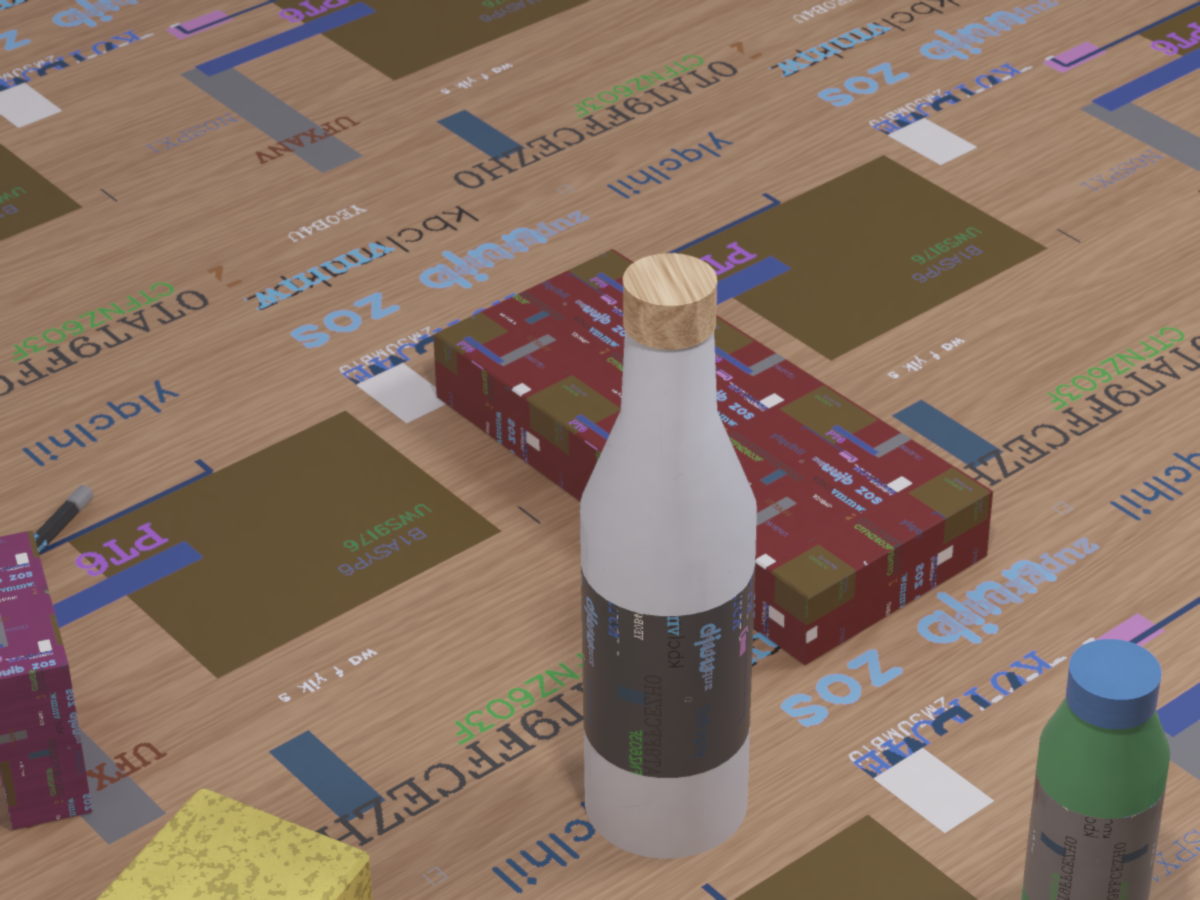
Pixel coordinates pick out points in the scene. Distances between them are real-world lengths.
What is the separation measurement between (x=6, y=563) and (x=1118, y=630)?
0.431 m

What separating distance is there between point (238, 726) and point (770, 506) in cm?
22.6

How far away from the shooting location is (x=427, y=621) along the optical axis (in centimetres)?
113.6

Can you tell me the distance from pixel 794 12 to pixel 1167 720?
0.569 m

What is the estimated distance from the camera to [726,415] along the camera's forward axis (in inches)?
46.64

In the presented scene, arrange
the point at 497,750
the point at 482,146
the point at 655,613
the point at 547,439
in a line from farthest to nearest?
the point at 482,146
the point at 547,439
the point at 497,750
the point at 655,613

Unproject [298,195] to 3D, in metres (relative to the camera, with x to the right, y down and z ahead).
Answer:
(-0.146, -0.124, 1.389)

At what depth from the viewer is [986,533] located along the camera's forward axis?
1.156m

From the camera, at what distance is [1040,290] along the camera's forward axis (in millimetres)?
1319

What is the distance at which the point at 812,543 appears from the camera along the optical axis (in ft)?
3.667

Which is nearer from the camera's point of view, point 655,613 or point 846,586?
point 655,613

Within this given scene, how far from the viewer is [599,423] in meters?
1.181

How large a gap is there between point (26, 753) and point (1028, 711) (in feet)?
1.231

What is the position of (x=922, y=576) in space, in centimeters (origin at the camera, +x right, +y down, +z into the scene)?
(12.8, 5.0, 113.9)

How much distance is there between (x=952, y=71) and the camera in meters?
1.480

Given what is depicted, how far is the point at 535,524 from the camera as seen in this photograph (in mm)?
1185

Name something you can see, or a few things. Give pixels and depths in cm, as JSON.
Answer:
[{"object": "bottle", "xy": [1099, 780], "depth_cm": 94.1}]

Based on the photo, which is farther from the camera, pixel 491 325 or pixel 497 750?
pixel 491 325
